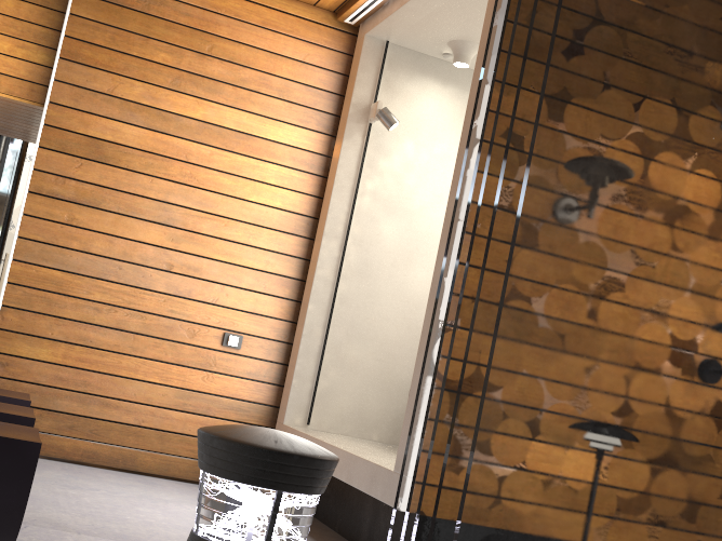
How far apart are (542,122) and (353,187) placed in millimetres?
4515

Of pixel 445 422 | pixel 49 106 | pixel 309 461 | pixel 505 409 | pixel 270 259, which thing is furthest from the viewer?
pixel 270 259

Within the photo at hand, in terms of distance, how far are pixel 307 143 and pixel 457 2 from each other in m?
1.32

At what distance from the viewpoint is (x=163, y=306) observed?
567cm

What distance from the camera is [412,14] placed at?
5.53m

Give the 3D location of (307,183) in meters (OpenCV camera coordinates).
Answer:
(-0.34, -0.55, 6.01)

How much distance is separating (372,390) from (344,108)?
1.77 m

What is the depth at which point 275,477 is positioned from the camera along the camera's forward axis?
165 centimetres

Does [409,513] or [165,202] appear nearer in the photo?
[409,513]

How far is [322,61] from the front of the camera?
6076mm

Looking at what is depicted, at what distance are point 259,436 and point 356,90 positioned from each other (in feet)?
14.8

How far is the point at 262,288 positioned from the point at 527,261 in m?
4.55

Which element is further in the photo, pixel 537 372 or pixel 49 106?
pixel 49 106

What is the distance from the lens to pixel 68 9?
18.2 ft

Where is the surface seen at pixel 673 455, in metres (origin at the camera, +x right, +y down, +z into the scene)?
(0.48, 0.28, 1.49)

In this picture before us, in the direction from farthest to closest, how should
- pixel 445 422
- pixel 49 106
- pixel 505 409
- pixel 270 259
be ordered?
pixel 270 259 → pixel 49 106 → pixel 445 422 → pixel 505 409

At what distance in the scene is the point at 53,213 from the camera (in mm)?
5462

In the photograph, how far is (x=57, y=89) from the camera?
5498 millimetres

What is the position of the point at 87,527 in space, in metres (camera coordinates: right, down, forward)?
(-1.12, 1.05, 3.84)

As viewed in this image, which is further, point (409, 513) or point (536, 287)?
point (409, 513)

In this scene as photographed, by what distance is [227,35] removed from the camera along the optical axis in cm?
586

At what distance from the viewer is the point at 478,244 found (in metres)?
1.54

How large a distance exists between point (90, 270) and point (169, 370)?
76 cm
